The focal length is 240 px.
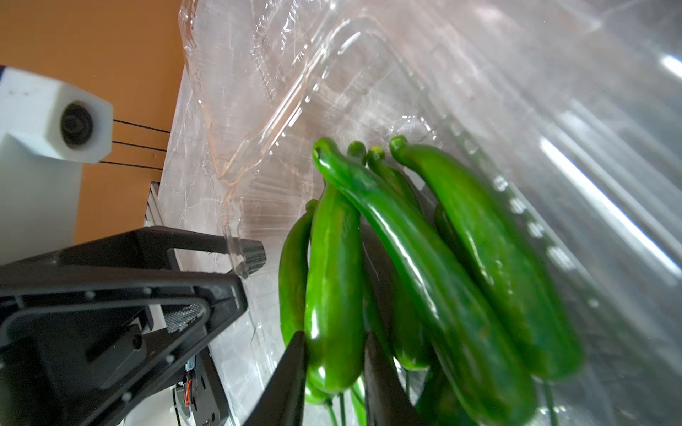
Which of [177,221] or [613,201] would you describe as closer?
[613,201]

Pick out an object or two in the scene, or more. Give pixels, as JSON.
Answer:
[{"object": "open clear container", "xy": [479, 92]}]

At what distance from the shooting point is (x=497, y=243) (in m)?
0.078

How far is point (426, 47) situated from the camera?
4.84 inches

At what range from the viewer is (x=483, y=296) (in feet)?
0.250

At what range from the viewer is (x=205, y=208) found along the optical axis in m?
0.296

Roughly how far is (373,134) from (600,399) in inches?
5.37

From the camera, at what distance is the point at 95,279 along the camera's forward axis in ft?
0.271

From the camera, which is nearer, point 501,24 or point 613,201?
point 613,201

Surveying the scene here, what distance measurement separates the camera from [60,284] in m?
0.078

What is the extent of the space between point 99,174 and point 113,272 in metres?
0.463

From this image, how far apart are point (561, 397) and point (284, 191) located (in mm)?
182

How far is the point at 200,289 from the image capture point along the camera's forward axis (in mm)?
95

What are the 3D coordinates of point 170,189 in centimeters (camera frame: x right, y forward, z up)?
(-26.6, 38.9, 2.9)

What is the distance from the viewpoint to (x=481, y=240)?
3.17 inches

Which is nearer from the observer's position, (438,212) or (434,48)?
(438,212)

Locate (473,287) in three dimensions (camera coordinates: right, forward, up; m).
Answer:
(0.045, 0.077, -0.023)

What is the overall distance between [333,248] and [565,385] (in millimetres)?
96
